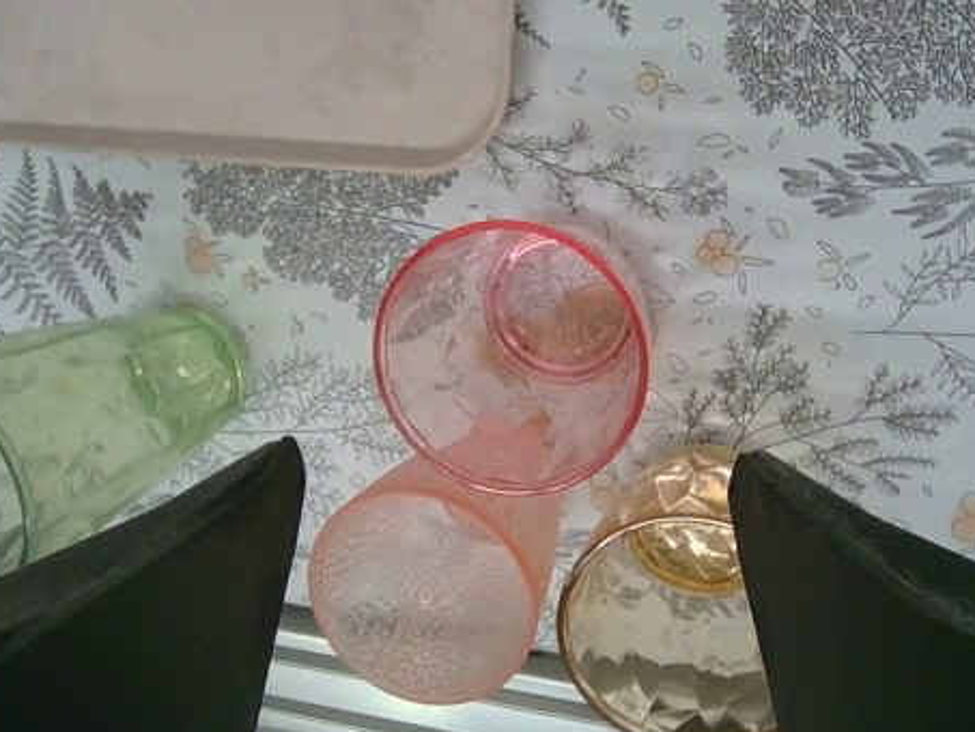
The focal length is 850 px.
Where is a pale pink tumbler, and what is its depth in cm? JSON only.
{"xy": [431, 569], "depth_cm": 26.5}
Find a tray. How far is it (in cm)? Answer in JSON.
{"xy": [250, 3], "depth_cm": 32.8}
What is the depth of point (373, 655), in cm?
27.7
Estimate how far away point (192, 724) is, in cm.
10.0
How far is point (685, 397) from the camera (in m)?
0.331
